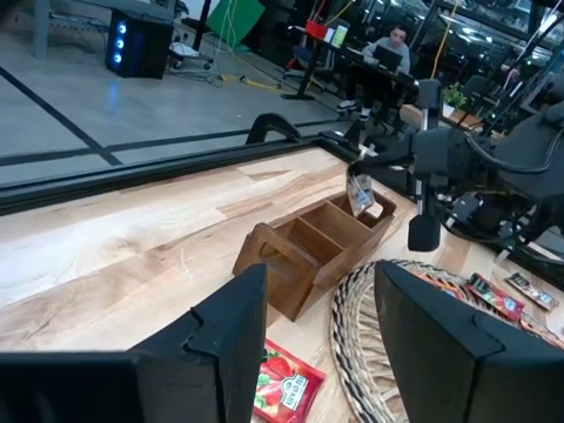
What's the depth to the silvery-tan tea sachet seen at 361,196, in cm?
46.2

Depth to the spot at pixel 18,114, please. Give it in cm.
212.6

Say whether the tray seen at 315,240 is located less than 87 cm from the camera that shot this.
yes

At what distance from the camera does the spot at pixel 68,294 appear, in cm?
28.8

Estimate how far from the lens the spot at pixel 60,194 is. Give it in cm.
36.8

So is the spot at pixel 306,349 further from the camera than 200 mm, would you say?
yes

